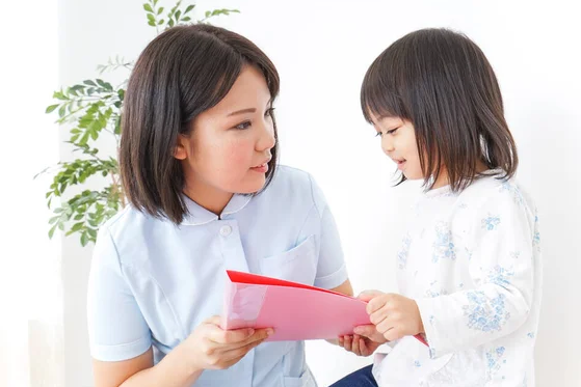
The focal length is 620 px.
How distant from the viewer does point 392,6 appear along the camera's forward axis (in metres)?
1.66

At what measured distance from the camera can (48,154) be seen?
96.0 inches

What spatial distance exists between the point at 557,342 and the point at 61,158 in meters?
1.97

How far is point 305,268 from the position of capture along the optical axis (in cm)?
124

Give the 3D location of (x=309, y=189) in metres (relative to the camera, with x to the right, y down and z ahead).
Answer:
(0.04, -0.01, 1.28)

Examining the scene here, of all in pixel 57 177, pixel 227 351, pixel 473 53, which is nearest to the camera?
pixel 227 351

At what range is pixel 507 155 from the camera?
1.13m

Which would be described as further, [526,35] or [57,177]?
[57,177]

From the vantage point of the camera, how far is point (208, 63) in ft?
3.32

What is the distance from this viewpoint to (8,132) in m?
2.36

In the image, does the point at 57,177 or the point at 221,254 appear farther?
the point at 57,177

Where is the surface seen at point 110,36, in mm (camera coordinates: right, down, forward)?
(-763, -666, 2617)

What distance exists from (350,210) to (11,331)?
4.75 ft

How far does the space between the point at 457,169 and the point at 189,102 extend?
19.9 inches

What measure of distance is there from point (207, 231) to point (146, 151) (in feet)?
0.65

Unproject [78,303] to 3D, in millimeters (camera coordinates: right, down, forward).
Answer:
(-893, 464, 2605)

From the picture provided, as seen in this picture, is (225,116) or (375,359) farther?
(375,359)

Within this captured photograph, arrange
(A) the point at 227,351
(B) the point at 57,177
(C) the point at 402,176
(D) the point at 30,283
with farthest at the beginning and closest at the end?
(D) the point at 30,283, (B) the point at 57,177, (C) the point at 402,176, (A) the point at 227,351

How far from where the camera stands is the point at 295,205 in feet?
4.09

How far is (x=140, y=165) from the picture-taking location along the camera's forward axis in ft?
3.49

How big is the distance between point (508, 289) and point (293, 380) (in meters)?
0.47

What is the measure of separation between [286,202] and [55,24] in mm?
1621

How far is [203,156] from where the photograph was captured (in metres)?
1.06
